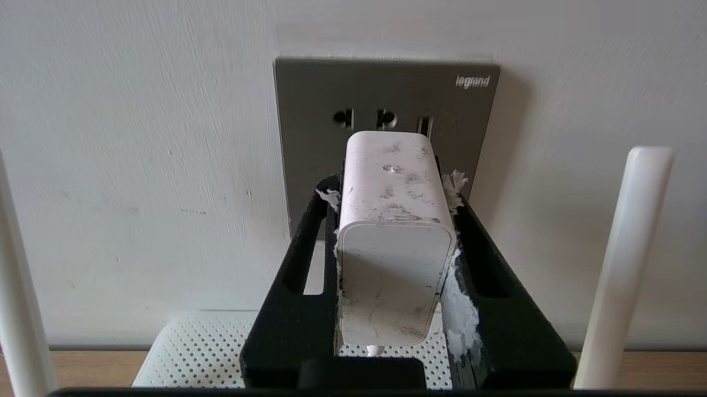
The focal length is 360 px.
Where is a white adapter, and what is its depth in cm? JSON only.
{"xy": [395, 236], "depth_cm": 8.6}
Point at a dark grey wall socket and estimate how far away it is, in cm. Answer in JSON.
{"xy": [310, 110], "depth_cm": 14.3}
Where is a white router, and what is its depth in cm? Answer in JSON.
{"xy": [193, 353], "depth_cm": 19.5}
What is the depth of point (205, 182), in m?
0.170
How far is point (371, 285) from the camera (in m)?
0.096
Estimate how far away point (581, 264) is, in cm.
19.5
